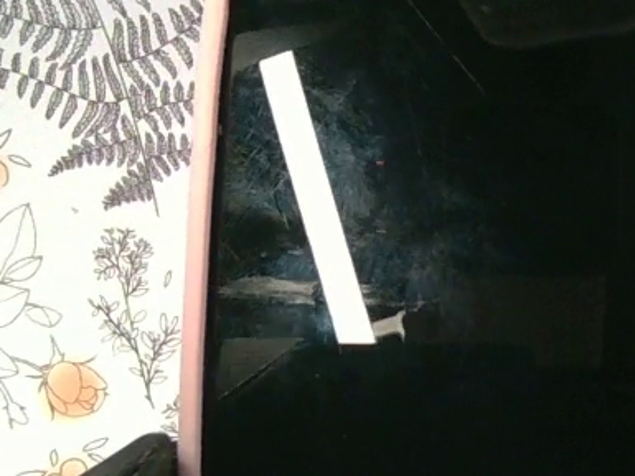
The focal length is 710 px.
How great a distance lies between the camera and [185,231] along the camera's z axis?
0.820 feet

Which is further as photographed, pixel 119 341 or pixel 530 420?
pixel 119 341

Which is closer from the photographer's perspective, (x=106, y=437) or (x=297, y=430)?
(x=297, y=430)

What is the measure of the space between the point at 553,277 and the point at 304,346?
0.106 feet

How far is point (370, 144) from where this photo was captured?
0.295 feet

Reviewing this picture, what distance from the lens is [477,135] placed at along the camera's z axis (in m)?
0.09

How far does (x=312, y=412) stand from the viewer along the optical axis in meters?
0.09

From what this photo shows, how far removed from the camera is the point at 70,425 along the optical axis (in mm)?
244

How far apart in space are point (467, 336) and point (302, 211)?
0.085ft

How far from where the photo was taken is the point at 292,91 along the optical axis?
0.09 m

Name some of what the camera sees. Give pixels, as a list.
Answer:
- pink phone case (195,226)

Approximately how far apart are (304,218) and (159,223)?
0.548 feet

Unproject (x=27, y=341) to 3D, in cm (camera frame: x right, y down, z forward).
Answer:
(-8.8, 3.2, 24.4)

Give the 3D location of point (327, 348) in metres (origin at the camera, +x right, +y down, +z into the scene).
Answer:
(0.002, 0.014, 0.090)

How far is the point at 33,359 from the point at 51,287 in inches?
0.90

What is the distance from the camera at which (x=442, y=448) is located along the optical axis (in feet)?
0.29

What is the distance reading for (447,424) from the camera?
88 mm
